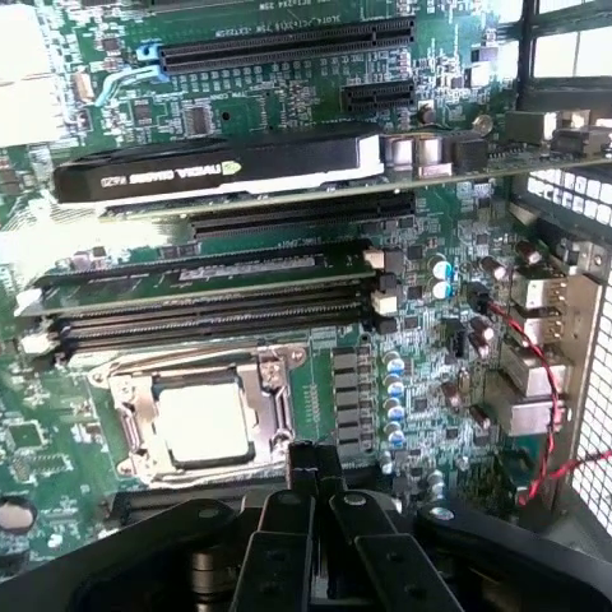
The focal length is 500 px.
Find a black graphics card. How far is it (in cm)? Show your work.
Pixel: (295, 160)
Opposite edges: (56, 184), (379, 150)
Size in the image = √((379 - 56)² + (184 - 150)²) = 325 px
Actual size ≈ 8.8 cm
Depth = focal length · actual size / size in the image = 500 · 8.8 / 325 = 13.5 cm
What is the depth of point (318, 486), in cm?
12.4
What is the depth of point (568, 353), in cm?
21.4
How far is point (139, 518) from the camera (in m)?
0.270
